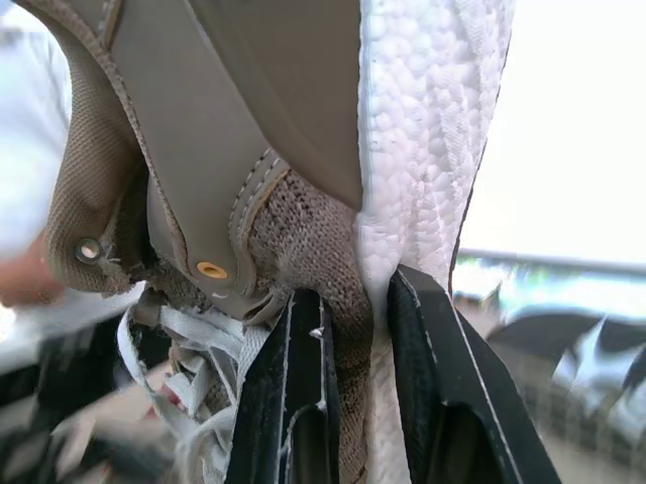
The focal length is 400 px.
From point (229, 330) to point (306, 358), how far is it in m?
0.056

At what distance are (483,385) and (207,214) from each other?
59mm

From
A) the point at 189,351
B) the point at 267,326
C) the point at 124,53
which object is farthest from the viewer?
the point at 189,351

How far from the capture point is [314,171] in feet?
0.236

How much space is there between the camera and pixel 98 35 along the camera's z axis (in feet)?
0.208

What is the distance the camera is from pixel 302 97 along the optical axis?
6.8 centimetres

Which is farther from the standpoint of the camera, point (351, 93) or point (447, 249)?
point (447, 249)

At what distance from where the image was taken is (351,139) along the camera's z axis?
0.240 ft

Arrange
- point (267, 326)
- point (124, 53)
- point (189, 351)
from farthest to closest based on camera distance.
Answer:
point (189, 351) → point (267, 326) → point (124, 53)

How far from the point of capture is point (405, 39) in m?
0.073

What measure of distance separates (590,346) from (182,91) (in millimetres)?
511

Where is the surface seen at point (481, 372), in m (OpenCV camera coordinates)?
(0.026, 0.021, 0.063)

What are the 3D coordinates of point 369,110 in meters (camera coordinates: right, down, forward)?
(0.009, -0.024, 0.072)

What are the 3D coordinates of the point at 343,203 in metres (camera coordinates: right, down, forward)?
(0.004, -0.008, 0.077)

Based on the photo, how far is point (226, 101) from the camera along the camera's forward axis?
0.065 m

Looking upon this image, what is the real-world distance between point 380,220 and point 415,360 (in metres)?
0.028

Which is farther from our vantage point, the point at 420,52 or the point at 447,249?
the point at 447,249

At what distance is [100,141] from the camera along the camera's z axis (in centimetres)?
9.4

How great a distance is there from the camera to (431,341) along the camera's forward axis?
0.066 metres

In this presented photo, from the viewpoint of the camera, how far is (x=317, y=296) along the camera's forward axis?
0.075 metres

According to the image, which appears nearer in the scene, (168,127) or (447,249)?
(168,127)

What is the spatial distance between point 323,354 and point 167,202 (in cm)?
4.5
